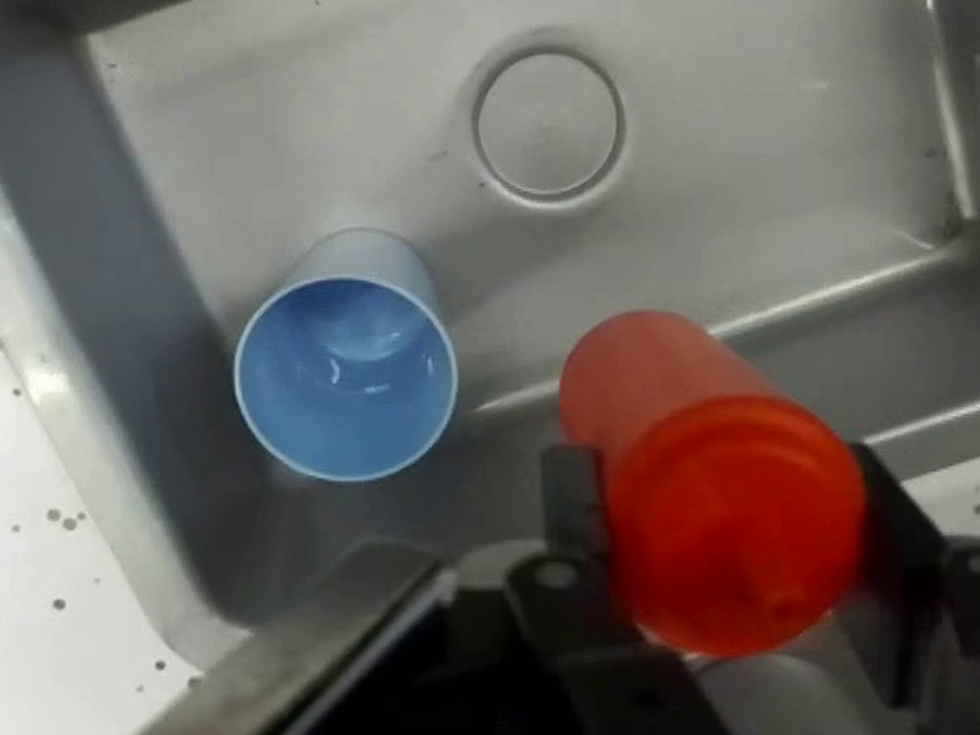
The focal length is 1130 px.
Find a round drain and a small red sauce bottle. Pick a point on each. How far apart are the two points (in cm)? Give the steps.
Round drain: at (549, 125), depth ~ 29.6 cm
Small red sauce bottle: at (697, 453), depth ~ 14.2 cm
Offset across the image ~ 7.9 cm
Depth offset = 29.6 - 14.2 = 15.4 cm
Total distance = sqrt(offset across the image**2 + depth offset**2) = sqrt(7.9**2 + 15.4**2) = 17.3 cm
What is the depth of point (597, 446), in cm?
16.6
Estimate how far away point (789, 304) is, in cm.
31.1
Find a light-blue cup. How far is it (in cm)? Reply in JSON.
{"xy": [345, 367], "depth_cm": 28.7}
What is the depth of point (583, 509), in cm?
14.6
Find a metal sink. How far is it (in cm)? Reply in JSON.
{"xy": [42, 398], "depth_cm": 24.0}
